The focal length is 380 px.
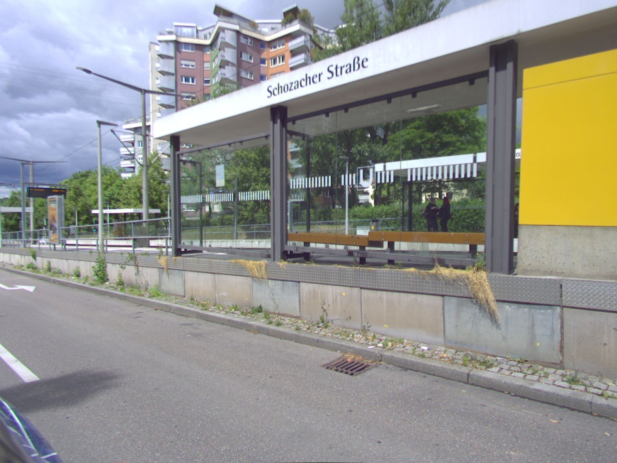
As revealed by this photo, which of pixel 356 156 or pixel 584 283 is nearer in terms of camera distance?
pixel 584 283

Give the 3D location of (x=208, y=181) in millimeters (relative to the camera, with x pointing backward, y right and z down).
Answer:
(-50319, -12831, -6279)

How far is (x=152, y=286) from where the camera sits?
9.58m

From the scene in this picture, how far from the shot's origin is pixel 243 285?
7.02 m

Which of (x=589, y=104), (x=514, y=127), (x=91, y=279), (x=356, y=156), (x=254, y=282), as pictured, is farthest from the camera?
(x=356, y=156)

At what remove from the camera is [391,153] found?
106 feet

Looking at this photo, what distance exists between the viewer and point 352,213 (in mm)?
36462

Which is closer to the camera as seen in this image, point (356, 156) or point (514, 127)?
point (514, 127)

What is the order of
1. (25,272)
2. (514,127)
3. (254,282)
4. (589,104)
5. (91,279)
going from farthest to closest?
(25,272)
(91,279)
(254,282)
(514,127)
(589,104)

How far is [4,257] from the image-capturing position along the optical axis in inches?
905

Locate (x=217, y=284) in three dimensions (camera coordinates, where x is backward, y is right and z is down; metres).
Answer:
(-7.60, -1.77, 1.00)

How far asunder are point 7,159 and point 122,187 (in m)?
18.0

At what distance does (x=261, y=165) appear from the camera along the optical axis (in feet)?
124

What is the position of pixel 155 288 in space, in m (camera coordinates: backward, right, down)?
(-9.30, -3.62, 1.32)

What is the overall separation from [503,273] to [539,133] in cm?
142

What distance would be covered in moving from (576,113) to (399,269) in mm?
2455

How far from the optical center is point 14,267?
62.1ft

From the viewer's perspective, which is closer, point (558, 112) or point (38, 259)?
point (558, 112)

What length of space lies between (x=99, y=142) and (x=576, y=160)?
1266 cm

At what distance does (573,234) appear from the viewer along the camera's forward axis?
3564 mm

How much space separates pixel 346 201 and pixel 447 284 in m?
15.1

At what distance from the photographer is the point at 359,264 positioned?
18.2ft

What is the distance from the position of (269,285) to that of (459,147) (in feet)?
93.5
